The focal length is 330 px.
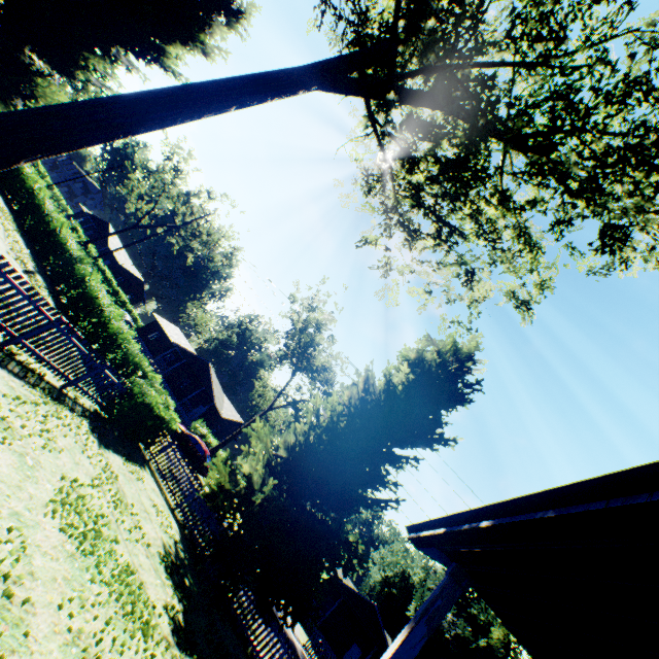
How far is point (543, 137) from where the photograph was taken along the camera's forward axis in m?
7.22

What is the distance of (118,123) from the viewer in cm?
507

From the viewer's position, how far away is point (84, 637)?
4871 mm

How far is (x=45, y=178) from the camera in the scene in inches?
2709

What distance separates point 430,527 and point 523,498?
6.75ft

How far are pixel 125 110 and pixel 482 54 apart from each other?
18.4 ft

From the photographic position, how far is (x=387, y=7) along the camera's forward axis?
12.7 meters

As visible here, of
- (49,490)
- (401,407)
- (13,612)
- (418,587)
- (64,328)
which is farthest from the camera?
(418,587)

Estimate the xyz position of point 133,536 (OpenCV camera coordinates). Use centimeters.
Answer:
(-506, 535, 850)

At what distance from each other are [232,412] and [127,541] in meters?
42.1

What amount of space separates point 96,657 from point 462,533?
5736 mm

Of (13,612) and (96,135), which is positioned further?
(96,135)

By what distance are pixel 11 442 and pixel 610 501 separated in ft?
27.8

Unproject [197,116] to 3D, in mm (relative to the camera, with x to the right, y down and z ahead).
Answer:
(-2343, -3766, 5836)

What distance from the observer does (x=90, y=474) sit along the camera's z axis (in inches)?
328

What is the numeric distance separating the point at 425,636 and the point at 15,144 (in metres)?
7.96

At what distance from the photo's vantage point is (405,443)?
1447cm

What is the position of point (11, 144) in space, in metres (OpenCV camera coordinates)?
(-4.24, -2.47, 4.40)

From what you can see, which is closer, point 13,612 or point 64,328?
point 13,612

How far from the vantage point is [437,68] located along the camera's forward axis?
7.06 m

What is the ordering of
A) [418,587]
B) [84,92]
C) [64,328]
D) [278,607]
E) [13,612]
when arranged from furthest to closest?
1. [84,92]
2. [418,587]
3. [278,607]
4. [64,328]
5. [13,612]

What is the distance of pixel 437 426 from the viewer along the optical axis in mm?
14672
